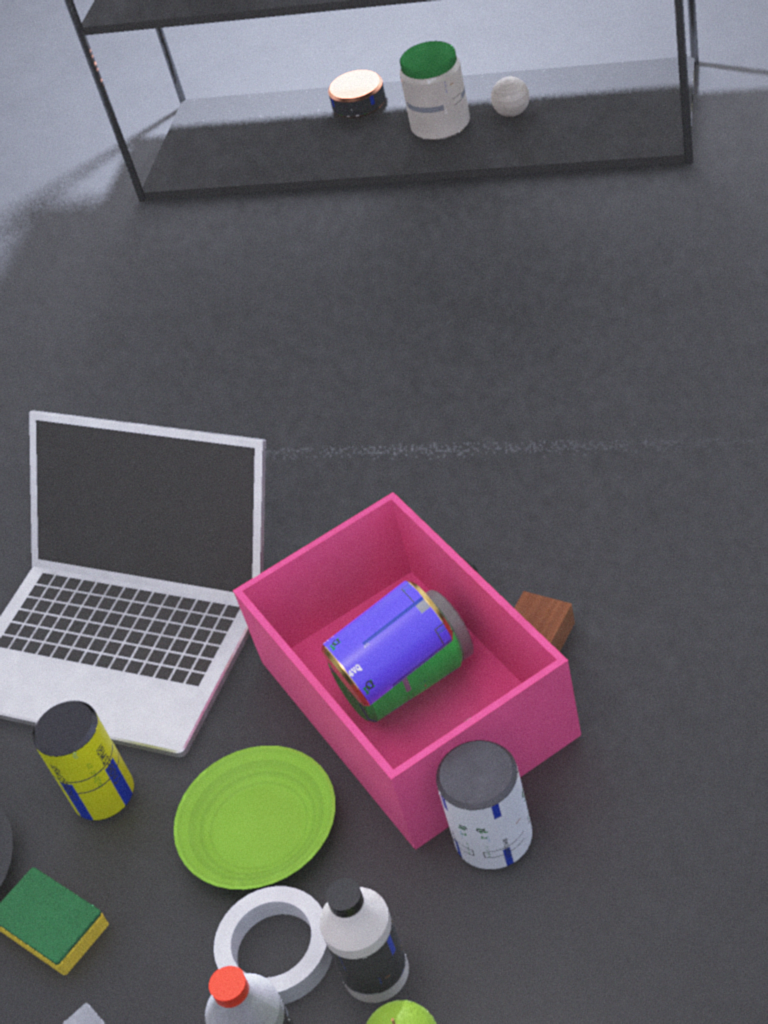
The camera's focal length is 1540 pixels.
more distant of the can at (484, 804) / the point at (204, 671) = point at (204, 671)
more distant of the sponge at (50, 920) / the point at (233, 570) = point at (233, 570)
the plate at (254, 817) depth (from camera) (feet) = 5.0
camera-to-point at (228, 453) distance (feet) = 5.5
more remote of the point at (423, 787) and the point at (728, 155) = point at (728, 155)
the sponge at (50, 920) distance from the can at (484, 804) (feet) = 1.4
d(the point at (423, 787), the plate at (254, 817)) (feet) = 0.7
